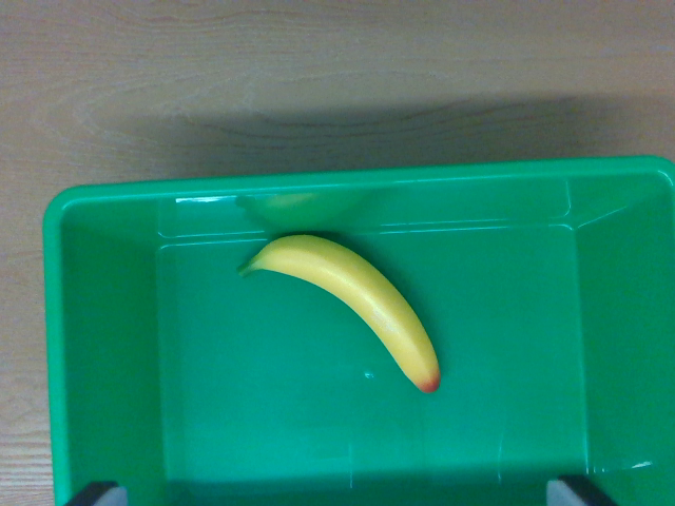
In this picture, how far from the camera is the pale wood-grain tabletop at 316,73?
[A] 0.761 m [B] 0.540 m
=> B
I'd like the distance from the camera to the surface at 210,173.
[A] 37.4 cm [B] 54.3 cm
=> B
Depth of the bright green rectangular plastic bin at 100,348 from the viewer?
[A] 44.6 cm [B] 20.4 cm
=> A
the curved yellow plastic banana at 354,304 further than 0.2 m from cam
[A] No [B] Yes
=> B
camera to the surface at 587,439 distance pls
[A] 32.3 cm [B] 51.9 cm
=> B
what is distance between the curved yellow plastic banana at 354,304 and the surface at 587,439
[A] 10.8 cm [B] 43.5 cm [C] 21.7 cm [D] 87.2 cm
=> C
